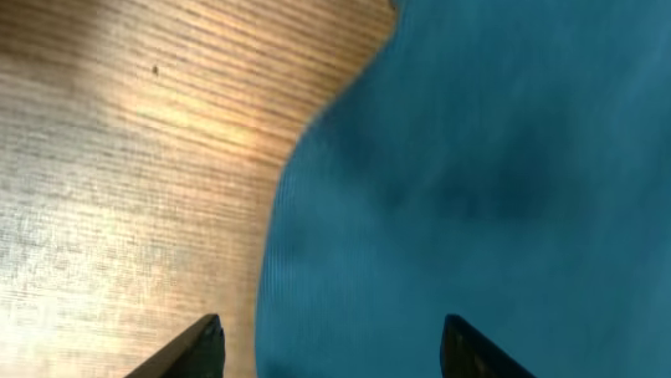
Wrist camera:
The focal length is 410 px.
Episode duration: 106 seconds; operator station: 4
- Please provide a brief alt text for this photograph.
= A blue piece of fabric lies on a brown wooden surface, with two dark gripper tips at the bottom edge.
- How much distance separates the camera from the spot at column 497, row 98? (in centimeters) No need to be exact.
= 12
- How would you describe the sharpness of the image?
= The image is rather blurry, with soft edges and little fine detail.
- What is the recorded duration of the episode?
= The recorded duration of the episode is 106 seconds.
- Please tell me the depth of the spot at column 67, row 373 as seen from the camera. (in centimeters) No need to be exact.
= 13
- Give an estimate of the distance between the point at column 522, row 154 and the spot at column 497, row 98. (in centimeters) No need to be exact.
= 2
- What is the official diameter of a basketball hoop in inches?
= The official diameter of a basketball hoop is 18 inches.
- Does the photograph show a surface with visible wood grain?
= Yes, a surface with visible wood grain is shown.
